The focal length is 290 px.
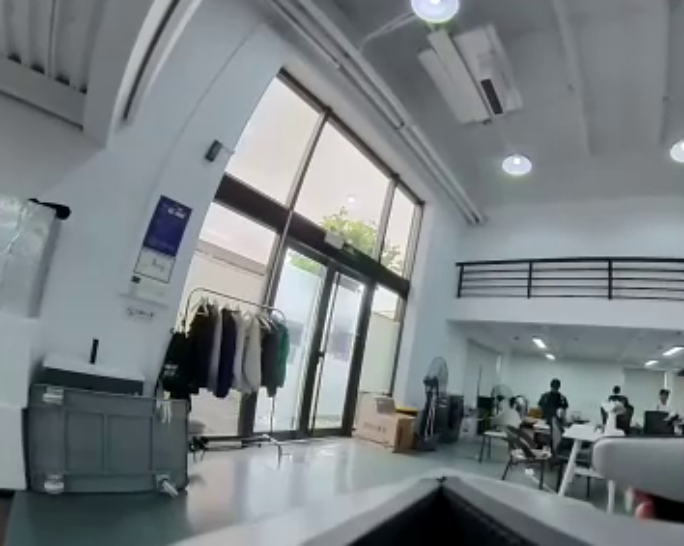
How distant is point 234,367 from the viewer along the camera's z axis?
250.7 centimetres

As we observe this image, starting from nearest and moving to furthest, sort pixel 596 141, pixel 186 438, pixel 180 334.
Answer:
pixel 186 438
pixel 180 334
pixel 596 141

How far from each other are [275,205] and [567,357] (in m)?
6.573

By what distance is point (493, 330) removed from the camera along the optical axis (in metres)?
5.525

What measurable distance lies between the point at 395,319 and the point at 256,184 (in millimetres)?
3020

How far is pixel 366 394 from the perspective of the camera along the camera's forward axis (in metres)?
4.023

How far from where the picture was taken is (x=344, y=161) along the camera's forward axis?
442.4 centimetres

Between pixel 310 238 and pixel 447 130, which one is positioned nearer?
pixel 310 238

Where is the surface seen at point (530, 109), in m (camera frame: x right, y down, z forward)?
(2.951, -3.032, 4.190)

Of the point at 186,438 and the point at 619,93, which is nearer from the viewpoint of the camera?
the point at 186,438

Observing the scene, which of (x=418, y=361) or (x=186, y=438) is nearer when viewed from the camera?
(x=186, y=438)

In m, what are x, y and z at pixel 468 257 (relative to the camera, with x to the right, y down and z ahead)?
(2.665, -0.413, 5.936)

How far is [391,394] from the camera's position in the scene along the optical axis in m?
4.662

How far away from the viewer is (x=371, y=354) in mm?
4521

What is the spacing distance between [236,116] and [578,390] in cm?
762.3

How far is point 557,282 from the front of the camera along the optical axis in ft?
14.333

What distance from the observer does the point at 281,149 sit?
3.667 metres

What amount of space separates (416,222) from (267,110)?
3.254 m

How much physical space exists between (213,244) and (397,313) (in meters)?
3.125

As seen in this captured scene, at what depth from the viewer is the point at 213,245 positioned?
3045 millimetres

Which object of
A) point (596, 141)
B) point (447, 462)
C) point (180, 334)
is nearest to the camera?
point (180, 334)

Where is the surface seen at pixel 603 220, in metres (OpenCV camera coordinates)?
(4.772, -1.294, 4.167)

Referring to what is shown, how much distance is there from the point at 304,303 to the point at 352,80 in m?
3.028
